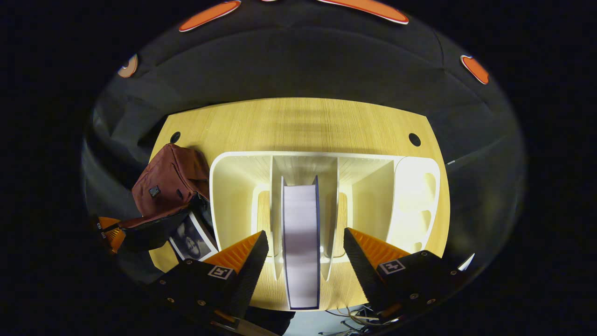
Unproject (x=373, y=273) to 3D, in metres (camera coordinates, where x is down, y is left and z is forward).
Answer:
(0.075, -0.048, 0.066)

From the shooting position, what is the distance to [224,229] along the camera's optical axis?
7.49 inches

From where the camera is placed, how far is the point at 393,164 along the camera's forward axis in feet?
0.54

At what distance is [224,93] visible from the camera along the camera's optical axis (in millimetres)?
336

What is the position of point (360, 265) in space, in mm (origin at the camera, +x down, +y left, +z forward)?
(85, -49, 90)

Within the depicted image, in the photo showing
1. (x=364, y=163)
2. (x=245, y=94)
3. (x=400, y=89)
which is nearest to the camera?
(x=364, y=163)

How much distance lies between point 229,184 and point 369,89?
16.19 inches

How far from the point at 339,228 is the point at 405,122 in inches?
16.96

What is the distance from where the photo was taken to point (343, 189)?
324 millimetres

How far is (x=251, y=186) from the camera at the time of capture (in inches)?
12.07

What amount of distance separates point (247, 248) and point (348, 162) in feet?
0.52

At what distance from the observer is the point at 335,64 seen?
221mm

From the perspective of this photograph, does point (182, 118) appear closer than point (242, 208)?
No

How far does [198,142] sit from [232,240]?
33.8 centimetres

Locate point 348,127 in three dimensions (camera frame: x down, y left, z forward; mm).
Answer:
(-136, -133, 371)

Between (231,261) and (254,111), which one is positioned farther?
(254,111)

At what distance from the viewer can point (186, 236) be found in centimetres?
24.2

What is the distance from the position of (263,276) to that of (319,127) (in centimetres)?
46.9

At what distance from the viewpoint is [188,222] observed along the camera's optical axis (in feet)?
0.83

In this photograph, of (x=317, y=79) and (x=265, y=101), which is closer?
(x=317, y=79)

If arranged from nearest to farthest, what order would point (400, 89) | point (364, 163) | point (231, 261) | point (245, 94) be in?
point (231, 261) < point (364, 163) < point (400, 89) < point (245, 94)

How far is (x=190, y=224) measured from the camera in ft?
0.82

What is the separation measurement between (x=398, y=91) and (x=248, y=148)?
0.45m
